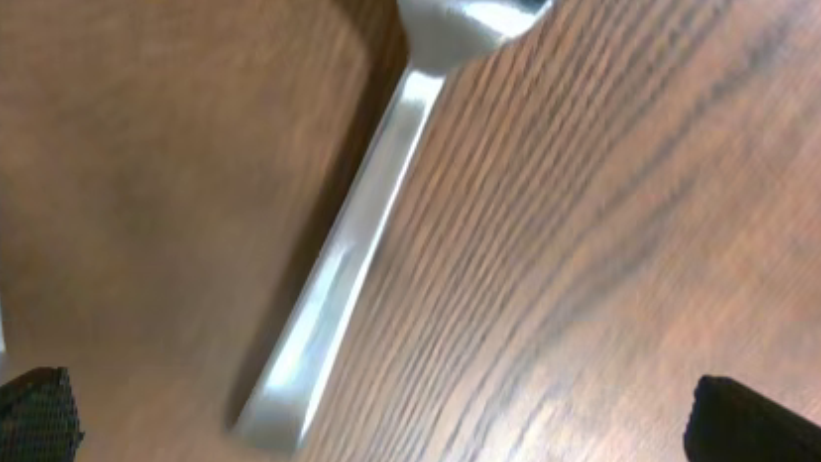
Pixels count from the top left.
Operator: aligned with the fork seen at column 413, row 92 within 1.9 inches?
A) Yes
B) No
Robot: A
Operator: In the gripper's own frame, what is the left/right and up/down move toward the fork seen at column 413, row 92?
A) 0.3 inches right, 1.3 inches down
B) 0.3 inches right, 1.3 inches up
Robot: B
